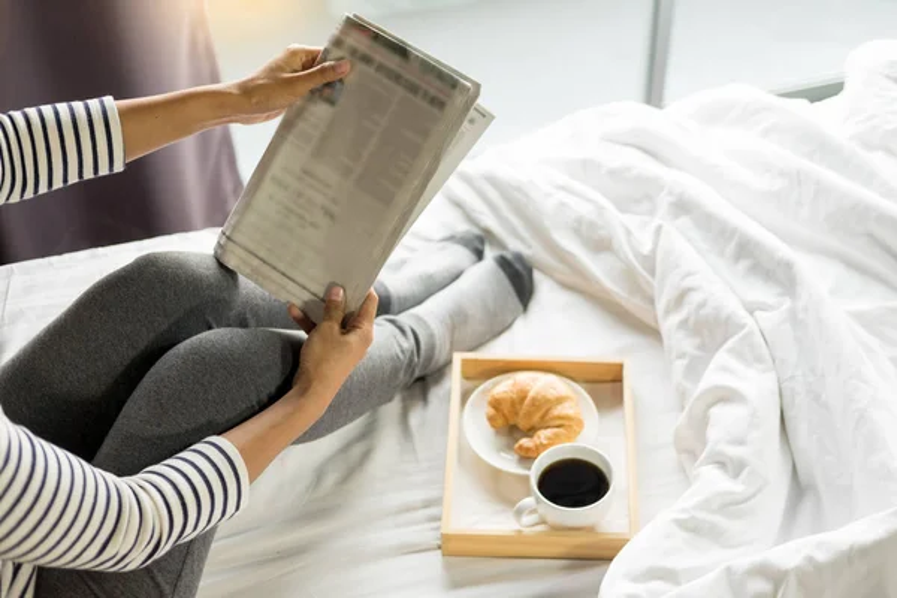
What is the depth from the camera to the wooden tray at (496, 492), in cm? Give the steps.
Edges: (539, 357), (539, 558)
Actual size parallel to the image plane ≈ 21.4 cm
Size in the image = 558 − 357 = 201 px
Focal length ≈ 990 px
Distance from the camera = focal length × actual size / size in the image = 990 × 21.4 / 201 = 105.4 cm
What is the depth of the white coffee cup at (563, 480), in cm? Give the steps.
Edges: (515, 506), (611, 505)
Actual size parallel to the image plane ≈ 9.5 cm
Size in the image = √((611 − 515)² + (506 − 505)²) = 96 px
Distance from the camera = focal length × actual size / size in the image = 990 × 9.5 / 96 = 98.0 cm
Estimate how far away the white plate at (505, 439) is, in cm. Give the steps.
Edges: (462, 422), (598, 422)
Actual size parallel to the image plane ≈ 15.2 cm
Size in the image = 598 − 462 = 136 px
Distance from the camera = focal length × actual size / size in the image = 990 × 15.2 / 136 = 110.6 cm
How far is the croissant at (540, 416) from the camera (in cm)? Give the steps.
Edges: (486, 416), (583, 416)
Actual size parallel to the image plane ≈ 10.6 cm
Size in the image = 583 − 486 = 97 px
Distance from the camera = focal length × actual size / size in the image = 990 × 10.6 / 97 = 108.2 cm
